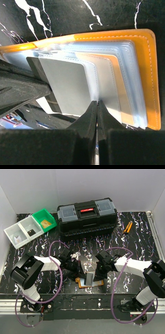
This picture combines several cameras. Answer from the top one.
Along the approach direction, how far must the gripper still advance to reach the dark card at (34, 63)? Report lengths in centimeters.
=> ~2.2cm
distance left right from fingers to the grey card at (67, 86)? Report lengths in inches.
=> 1.1in to the left
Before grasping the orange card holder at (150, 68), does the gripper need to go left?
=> no
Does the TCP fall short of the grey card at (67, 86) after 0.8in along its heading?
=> no
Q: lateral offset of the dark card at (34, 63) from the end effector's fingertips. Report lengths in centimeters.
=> 5.8cm to the left
